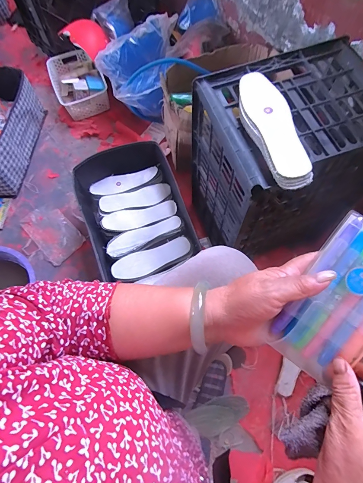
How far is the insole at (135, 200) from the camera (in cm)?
87.6
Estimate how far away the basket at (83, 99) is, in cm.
114.8
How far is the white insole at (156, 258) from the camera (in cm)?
76.4
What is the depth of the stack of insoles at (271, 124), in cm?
46.5
